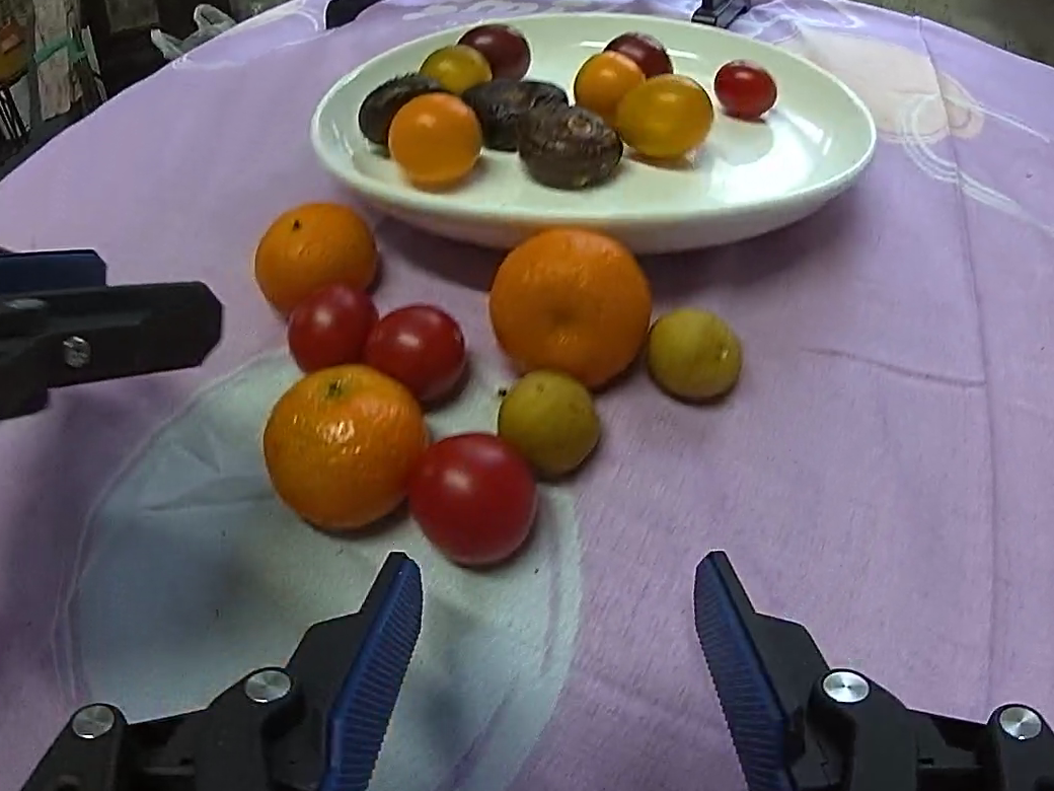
Prompt: To get to the white plate near column 761, row 176, must the orange-yellow fruit near column 345, row 437 move right or left in the picture?
Options: left | right
Response: right

Prompt: The white plate near column 761, row 176 is fixed in place; which horizontal direction should the red cherry tomato near column 474, row 497 be shifted to reach it?
Options: right | left
Response: right

Prompt: To get the white plate near column 761, row 176 onto the red cherry tomato near column 474, row 497, is the required image direction down or up?
Options: up | down
Response: down

Prompt: Is the width of the red cherry tomato near column 474, row 497 larger than 20 mm?
Options: Yes | No
Response: Yes

Prompt: For the orange-yellow fruit near column 345, row 437 to reach the white plate near column 761, row 176, which vertical direction in the image does it need to move?
Options: up | down
Response: up

Prompt: If a person carried the red cherry tomato near column 474, row 497 to the white plate near column 761, row 176, would they be moving it farther from the camera or closer to the camera?
Options: closer | farther
Response: farther

Prompt: So to get the white plate near column 761, row 176 to the orange-yellow fruit near column 345, row 437, are we moving it closer to the camera or farther from the camera?
Options: farther | closer
Response: closer

